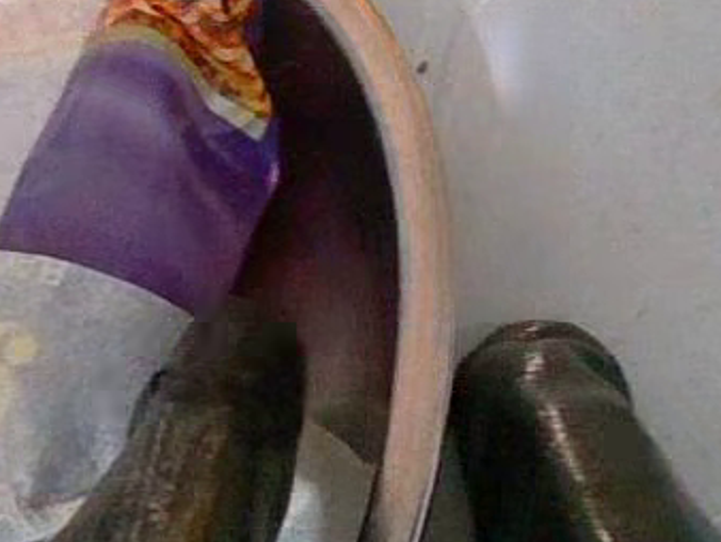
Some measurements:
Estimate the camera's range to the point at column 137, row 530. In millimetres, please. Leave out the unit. 58
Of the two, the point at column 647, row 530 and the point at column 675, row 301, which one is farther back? point at column 675, row 301
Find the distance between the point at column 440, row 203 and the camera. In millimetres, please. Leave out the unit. 89
